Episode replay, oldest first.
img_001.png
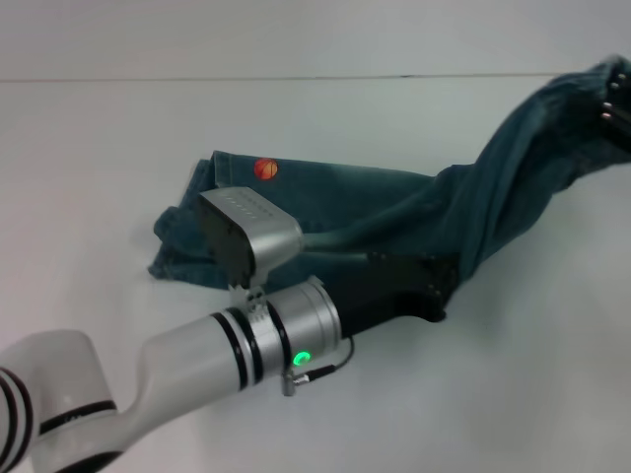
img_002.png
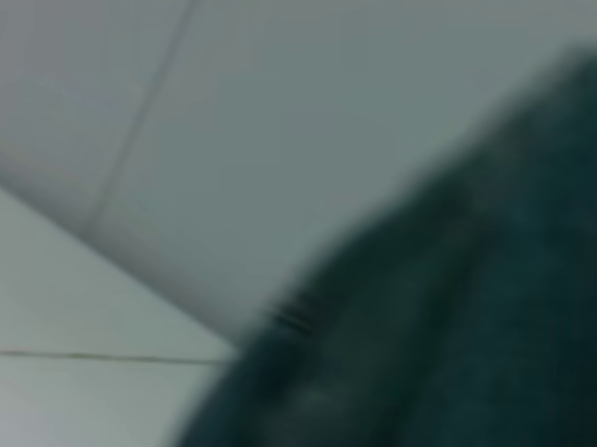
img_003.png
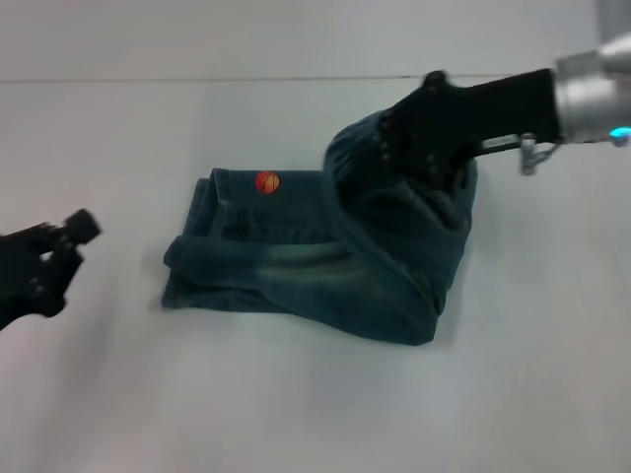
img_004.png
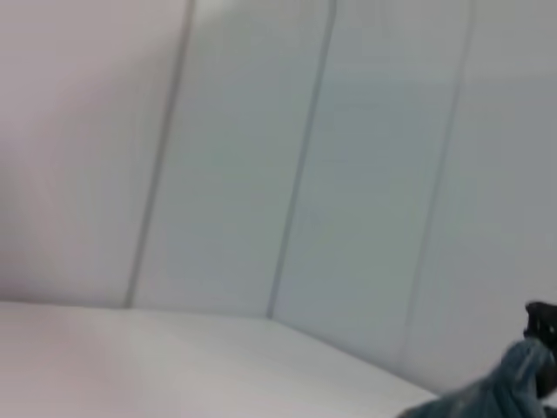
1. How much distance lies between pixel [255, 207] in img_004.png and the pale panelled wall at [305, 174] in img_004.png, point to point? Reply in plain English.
I'd say 0.166 metres.
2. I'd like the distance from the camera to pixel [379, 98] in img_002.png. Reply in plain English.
That's 0.757 metres.
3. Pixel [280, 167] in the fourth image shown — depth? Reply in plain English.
It's about 1.290 metres away.
